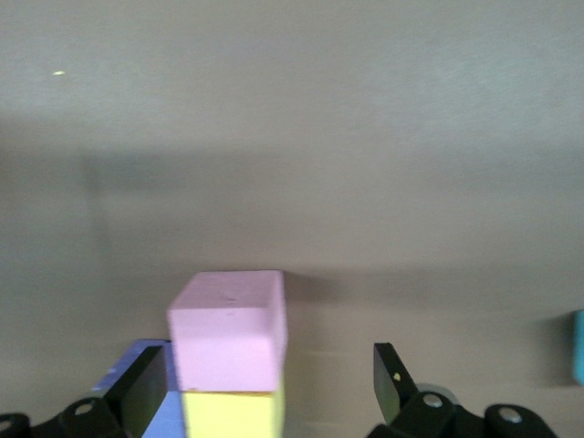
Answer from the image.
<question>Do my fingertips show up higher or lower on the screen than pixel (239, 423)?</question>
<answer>Higher.</answer>
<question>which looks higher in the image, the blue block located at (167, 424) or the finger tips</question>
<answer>The finger tips.</answer>
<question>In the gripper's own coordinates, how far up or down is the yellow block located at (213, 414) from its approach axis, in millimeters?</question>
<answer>Down: 67 mm.</answer>
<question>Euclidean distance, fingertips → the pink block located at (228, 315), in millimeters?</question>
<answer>51 mm.</answer>
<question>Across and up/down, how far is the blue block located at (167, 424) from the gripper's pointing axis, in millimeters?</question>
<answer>Left: 74 mm, down: 86 mm.</answer>
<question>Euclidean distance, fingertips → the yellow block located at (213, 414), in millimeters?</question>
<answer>90 mm.</answer>
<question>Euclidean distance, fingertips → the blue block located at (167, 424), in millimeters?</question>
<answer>131 mm.</answer>
